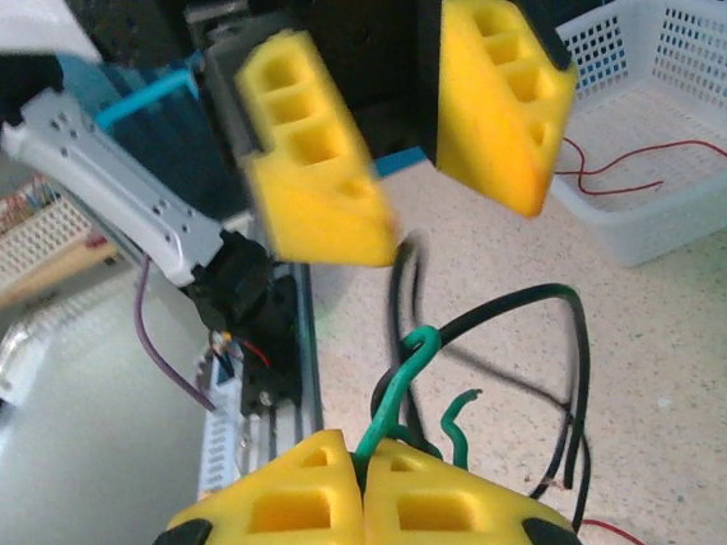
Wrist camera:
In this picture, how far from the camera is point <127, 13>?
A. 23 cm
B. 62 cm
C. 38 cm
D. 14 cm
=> A
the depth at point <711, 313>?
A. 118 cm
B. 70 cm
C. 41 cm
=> C
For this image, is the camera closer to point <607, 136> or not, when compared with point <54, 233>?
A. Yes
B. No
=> A
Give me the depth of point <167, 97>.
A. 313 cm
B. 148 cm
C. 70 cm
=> C
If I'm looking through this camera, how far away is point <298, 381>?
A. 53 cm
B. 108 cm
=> A
